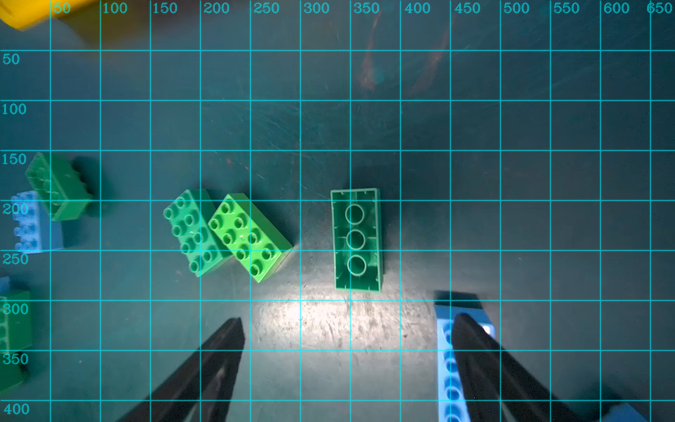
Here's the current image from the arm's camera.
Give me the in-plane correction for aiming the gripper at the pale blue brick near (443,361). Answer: Right 6.6 cm, down 6.3 cm
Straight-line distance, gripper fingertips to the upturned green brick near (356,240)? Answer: 7.1 cm
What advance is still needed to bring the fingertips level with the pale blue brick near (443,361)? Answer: 2.5 cm
